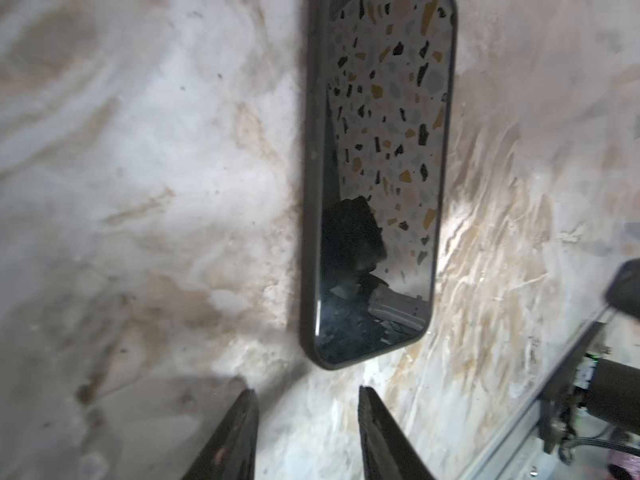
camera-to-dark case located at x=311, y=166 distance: 100 mm
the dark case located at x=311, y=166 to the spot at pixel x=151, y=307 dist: 67 mm
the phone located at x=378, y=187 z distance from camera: 110 mm
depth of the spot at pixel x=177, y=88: 75 mm
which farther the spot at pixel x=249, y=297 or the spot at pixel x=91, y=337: the spot at pixel x=249, y=297
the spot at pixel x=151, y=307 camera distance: 74 mm
